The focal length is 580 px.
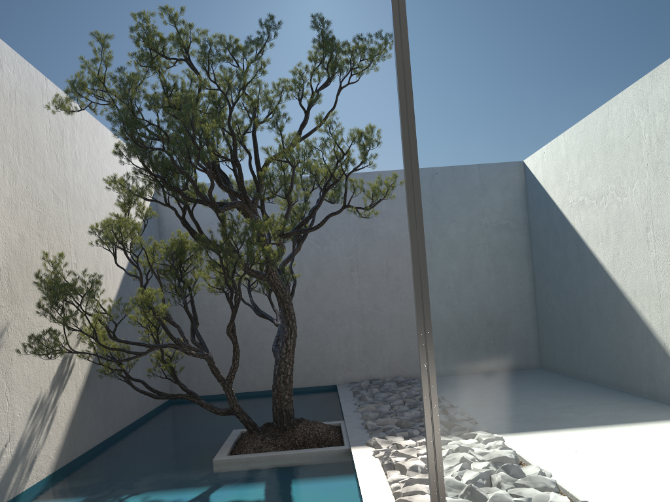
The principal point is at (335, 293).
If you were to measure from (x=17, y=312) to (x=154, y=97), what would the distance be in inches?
66.5

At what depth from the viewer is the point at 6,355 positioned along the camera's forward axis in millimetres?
3661

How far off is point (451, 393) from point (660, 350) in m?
0.64

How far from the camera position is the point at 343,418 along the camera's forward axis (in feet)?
17.8

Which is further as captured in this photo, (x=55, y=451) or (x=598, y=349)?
(x=55, y=451)

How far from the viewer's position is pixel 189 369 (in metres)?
7.50

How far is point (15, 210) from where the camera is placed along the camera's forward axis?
3.91 metres

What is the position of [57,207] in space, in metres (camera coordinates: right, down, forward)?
(-2.19, -0.67, 4.56)

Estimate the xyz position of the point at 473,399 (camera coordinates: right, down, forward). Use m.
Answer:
(0.41, 0.31, 1.71)

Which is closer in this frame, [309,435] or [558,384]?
[558,384]

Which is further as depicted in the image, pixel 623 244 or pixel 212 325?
pixel 212 325

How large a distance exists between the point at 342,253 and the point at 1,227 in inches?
176

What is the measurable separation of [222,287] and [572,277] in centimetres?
293

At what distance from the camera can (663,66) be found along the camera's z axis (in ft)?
5.73

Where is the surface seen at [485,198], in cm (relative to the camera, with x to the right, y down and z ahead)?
(45, -28, 172)

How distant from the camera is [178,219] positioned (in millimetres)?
7534

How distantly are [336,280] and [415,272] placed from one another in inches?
232

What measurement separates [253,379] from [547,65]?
629 cm

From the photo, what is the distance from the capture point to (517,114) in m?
1.73

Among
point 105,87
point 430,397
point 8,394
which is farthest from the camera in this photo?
point 105,87

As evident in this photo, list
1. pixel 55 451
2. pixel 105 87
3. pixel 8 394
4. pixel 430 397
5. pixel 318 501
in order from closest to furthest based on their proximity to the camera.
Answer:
pixel 430 397
pixel 318 501
pixel 8 394
pixel 105 87
pixel 55 451

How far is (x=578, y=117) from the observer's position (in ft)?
5.69

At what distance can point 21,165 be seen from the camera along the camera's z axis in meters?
4.03
